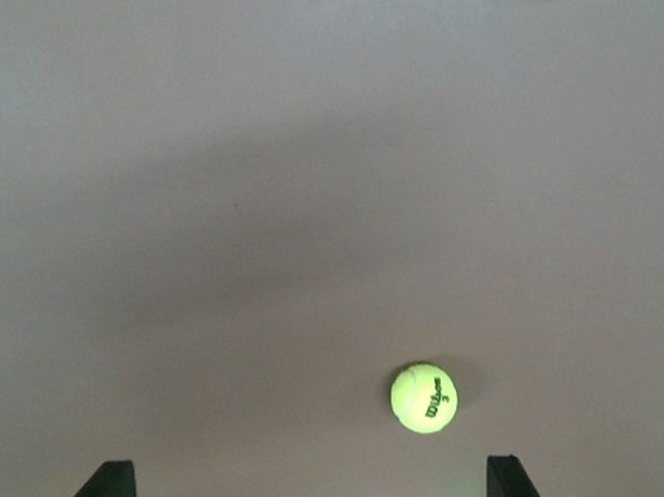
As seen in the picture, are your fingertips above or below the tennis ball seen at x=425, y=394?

below

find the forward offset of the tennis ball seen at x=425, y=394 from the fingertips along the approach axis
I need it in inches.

16.4

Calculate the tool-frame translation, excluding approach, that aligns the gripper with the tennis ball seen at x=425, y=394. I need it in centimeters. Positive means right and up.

[8.8, -13.3]

